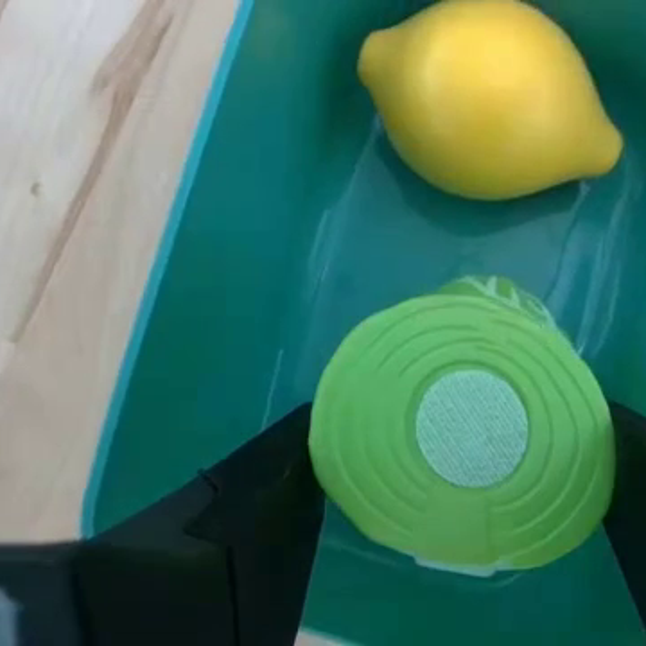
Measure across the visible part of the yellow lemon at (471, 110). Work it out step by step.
Actual size ≈ 4.4 cm
Opposite edges: (395, 148), (582, 57)
Apparent size = √((582 − 395)² + (148 − 57)²) = 208 px
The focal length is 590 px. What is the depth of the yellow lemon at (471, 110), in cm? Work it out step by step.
Distance = focal length × actual size / apparent size = 590 × 4.4 / 208 = 12.5 cm
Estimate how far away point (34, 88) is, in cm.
16.3
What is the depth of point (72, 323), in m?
0.16
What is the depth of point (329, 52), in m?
0.13
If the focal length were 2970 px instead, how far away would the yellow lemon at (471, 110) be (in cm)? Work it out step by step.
Distance = focal length × actual size / apparent size = 2970 × 4.4 / 208 = 62.8 cm
